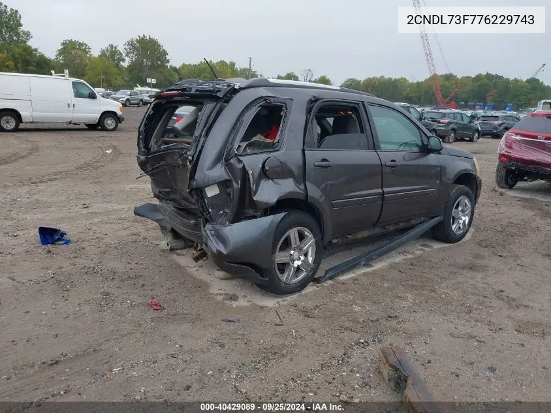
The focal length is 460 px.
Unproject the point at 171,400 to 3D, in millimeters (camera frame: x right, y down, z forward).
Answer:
(-637, 1186, 2806)

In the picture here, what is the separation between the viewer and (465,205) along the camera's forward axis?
6.08 m

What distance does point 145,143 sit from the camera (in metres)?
4.84

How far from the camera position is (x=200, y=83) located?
4316 mm

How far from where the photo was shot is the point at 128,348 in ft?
11.0

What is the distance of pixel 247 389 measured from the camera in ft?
9.62

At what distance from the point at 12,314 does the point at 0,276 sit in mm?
889

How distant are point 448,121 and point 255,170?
19.5 metres

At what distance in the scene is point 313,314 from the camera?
392 cm

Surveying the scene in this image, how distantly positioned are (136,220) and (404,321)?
4.08m

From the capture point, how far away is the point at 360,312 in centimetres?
399

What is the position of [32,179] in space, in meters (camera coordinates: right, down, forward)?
(-4.76, -0.52, 8.97)

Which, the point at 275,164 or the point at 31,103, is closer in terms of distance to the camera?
the point at 275,164

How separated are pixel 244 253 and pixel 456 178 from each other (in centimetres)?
344

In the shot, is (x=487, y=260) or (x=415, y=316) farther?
(x=487, y=260)

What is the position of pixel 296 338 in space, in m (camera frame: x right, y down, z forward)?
(0.16, 1.02, 3.54)

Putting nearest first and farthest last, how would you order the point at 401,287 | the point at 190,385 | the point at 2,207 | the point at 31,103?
the point at 190,385 → the point at 401,287 → the point at 2,207 → the point at 31,103

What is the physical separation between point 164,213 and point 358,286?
2.12 meters

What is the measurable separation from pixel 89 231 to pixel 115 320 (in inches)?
99.3

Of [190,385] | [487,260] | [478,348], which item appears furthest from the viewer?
[487,260]

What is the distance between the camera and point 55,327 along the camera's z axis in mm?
3618

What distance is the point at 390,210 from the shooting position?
504 cm
